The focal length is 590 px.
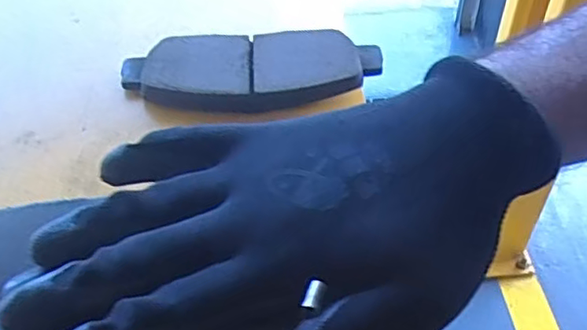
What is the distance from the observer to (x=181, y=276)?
20.3 centimetres

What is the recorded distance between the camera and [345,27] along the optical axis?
253.3 centimetres

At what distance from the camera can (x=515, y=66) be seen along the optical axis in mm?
230

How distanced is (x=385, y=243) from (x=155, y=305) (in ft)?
0.262

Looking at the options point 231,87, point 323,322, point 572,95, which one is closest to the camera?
point 323,322

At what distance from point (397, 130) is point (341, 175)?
0.098 ft

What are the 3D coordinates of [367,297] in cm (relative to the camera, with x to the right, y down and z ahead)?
(2.4, 4.3, 18.9)

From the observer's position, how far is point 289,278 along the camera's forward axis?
19.8 cm

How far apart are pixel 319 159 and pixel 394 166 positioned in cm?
2.9

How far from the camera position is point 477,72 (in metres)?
0.224

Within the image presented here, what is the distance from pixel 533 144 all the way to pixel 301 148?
0.283 ft

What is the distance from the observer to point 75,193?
0.282 metres

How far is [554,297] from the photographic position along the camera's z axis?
1.511 meters

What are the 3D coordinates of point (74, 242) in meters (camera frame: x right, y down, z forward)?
(-0.085, 0.030, 0.227)

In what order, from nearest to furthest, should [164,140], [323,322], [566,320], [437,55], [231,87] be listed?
[323,322], [164,140], [231,87], [566,320], [437,55]

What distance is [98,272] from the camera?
0.208m

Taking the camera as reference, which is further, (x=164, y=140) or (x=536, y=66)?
(x=164, y=140)

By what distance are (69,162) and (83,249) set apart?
0.083 m

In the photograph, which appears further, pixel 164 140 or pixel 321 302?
pixel 164 140

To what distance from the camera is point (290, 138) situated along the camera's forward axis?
236 mm

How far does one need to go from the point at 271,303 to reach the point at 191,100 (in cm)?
14.6

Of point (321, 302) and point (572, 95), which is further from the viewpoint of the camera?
point (572, 95)

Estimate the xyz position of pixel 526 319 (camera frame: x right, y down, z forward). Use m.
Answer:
(0.586, 0.388, 1.471)
